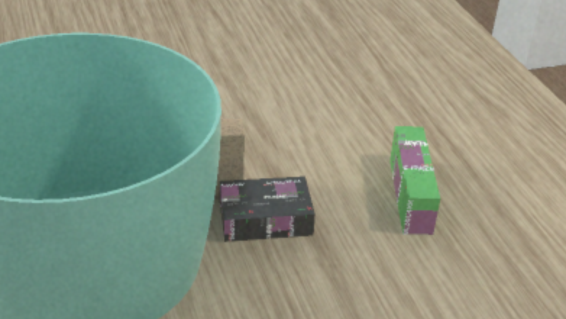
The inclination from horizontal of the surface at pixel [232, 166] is 90 degrees.
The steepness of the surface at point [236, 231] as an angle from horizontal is 90 degrees.
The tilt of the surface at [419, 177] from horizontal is 0 degrees.
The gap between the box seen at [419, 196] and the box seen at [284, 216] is 8.0 centimetres.
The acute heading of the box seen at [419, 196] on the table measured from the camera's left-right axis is 90 degrees.
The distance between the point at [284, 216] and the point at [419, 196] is 11.7 centimetres.
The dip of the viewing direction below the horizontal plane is 37 degrees.
